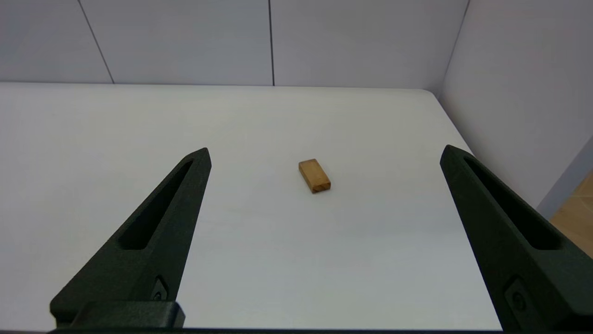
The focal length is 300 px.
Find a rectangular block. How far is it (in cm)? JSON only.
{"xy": [314, 175], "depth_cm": 43.8}
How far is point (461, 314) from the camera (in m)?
0.300
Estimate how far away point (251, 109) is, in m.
0.636
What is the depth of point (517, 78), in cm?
44.0
